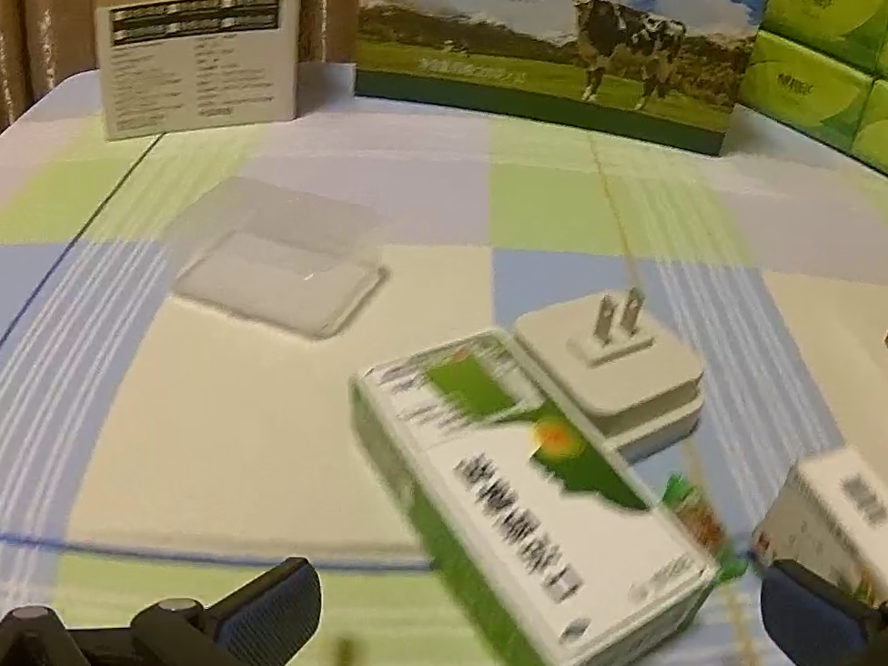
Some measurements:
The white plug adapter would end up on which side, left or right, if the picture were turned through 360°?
right
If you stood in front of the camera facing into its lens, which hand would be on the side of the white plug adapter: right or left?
left
